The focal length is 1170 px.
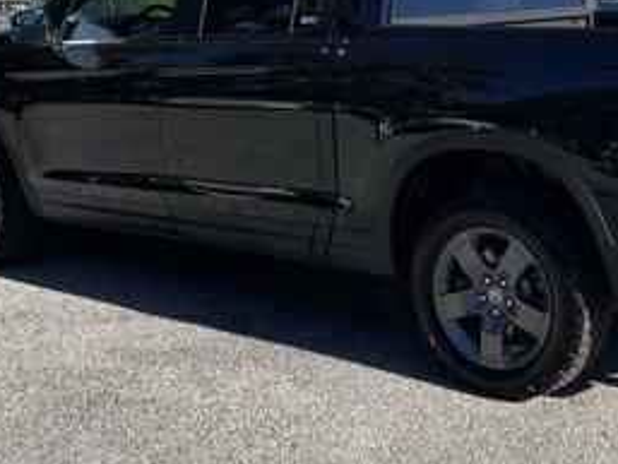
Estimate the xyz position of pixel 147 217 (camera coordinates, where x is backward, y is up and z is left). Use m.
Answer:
(-5.42, 0.07, 0.72)

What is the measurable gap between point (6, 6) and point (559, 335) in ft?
84.6

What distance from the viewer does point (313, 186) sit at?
466 cm

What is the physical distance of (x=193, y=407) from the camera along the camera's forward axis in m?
4.30

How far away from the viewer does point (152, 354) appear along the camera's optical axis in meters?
4.87

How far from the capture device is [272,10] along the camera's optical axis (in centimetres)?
485

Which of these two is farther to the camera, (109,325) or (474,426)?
(109,325)

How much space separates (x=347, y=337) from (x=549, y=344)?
116cm

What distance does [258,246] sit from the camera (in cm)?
497

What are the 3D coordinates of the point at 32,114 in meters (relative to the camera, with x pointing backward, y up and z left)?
(-5.84, 0.58, 1.34)

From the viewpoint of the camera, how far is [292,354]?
15.8 ft

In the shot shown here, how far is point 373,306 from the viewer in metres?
5.50

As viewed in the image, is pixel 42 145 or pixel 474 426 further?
pixel 42 145

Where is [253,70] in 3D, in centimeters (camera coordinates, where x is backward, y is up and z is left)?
(-478, 66, 22)

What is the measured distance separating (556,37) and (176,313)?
7.66 feet

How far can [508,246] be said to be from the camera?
4.14 metres

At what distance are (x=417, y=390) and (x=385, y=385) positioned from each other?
126 mm

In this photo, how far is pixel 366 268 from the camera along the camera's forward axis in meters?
4.62

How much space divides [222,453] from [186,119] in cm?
170

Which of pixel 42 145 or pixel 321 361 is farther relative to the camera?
pixel 42 145

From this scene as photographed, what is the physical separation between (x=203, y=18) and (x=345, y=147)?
105 centimetres
